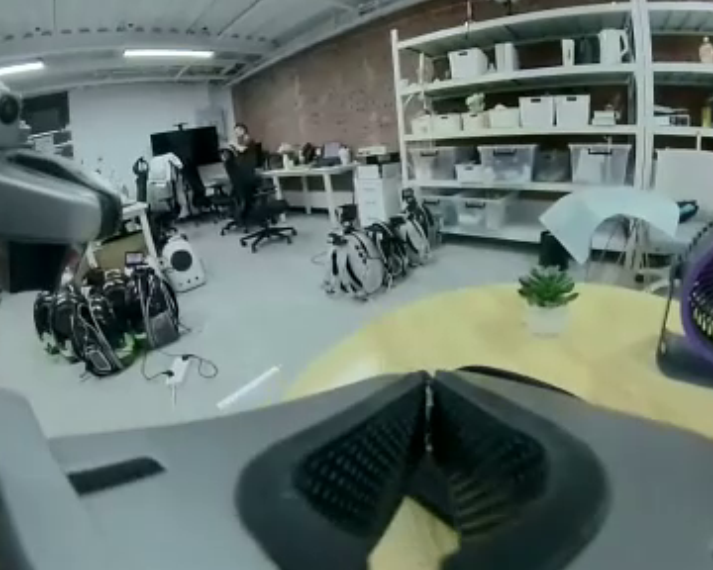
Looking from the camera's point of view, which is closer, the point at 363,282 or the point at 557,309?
the point at 557,309

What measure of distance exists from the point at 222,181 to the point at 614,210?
229.35 inches

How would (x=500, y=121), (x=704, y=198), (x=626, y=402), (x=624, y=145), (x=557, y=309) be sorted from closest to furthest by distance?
1. (x=626, y=402)
2. (x=557, y=309)
3. (x=704, y=198)
4. (x=624, y=145)
5. (x=500, y=121)

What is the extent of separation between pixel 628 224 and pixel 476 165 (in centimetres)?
128.5

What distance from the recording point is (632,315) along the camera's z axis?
30.7 cm

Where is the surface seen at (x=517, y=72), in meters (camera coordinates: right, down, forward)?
(1.090, -1.492, 1.550)

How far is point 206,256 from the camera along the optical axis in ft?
10.86

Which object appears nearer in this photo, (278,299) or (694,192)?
(694,192)

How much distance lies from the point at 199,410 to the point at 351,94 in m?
3.70

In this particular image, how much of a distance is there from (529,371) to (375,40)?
392.6 centimetres

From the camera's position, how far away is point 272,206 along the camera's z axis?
3385 mm

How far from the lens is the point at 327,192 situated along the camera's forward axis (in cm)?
351.6

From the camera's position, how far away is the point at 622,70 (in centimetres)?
107.9

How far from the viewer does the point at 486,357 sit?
0.34 metres

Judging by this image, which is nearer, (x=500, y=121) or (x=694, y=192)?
(x=694, y=192)

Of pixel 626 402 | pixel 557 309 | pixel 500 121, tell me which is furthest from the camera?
pixel 500 121

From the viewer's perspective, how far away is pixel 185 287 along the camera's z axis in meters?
2.48

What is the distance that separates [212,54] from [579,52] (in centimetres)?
454.7

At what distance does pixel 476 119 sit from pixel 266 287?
83.77 inches

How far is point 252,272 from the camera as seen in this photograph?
271.6 centimetres

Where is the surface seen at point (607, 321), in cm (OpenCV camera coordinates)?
(32.9, 6.5, 31.8)

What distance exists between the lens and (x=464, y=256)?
92.78 inches

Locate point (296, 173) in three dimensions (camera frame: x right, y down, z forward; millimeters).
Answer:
(-828, -1421, 3770)
